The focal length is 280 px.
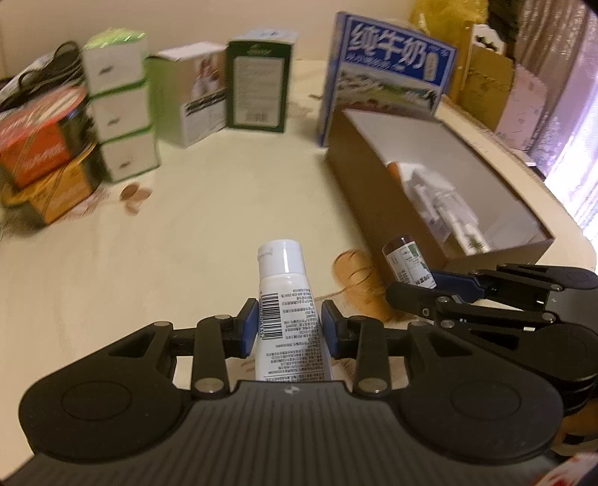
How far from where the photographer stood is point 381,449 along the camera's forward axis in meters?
0.04

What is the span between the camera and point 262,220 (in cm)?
38.9

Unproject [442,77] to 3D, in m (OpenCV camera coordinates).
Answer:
(0.295, -0.313, 0.418)

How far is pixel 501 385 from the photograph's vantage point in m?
0.05

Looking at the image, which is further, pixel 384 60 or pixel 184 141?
pixel 184 141

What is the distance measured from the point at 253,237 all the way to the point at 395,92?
381 millimetres

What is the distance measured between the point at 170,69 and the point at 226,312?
1.344 feet

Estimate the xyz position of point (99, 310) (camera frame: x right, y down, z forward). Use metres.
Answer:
(-0.225, 0.086, 0.262)

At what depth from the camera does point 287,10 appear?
89.7 cm

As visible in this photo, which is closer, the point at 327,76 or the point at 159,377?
the point at 159,377

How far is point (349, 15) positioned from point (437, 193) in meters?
0.34

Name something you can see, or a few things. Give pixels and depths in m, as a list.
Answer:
- printed barcode label (271, 316): 0.140 m
- cream patterned tablecloth (187, 232): 0.359 m

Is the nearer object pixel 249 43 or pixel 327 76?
pixel 249 43

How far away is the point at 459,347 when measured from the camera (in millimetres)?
72

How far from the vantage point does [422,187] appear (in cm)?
43.2

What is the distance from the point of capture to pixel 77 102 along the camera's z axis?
276 millimetres

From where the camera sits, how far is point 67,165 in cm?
31.6

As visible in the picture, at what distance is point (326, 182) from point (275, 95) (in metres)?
0.22
